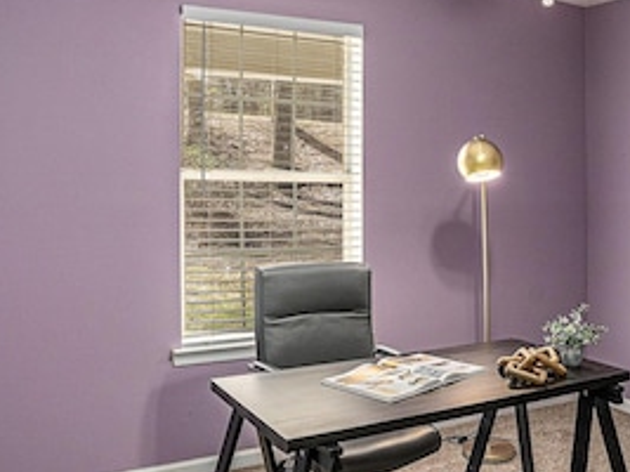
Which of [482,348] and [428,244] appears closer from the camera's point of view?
[482,348]

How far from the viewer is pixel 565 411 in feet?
15.1

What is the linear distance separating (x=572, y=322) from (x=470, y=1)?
2.36 metres

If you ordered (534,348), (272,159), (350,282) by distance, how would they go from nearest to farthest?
(534,348), (350,282), (272,159)

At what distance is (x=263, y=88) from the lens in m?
3.97

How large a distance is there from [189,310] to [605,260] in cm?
255

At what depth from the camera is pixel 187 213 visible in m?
3.87

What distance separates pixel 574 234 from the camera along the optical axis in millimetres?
4828

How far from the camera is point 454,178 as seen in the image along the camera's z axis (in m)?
4.41

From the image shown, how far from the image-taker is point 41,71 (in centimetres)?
355

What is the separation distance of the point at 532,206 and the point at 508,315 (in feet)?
2.26

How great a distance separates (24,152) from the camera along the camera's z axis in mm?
3544

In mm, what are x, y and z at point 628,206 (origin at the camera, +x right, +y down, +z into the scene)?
(1933, -175, 4517)

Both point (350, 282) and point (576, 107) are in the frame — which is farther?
point (576, 107)

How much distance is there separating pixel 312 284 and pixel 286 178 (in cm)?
88

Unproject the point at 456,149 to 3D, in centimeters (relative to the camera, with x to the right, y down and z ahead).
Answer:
(83, -50, 442)

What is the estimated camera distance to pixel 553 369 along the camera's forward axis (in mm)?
2566

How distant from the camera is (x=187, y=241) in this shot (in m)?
3.88

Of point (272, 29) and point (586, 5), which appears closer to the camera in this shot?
point (272, 29)

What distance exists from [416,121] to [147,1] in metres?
1.50

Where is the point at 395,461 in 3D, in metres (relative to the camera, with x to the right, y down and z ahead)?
(0.29, 0.77, 2.71)

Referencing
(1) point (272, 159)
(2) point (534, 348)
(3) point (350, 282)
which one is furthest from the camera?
(1) point (272, 159)

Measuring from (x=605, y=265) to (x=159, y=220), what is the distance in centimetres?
272
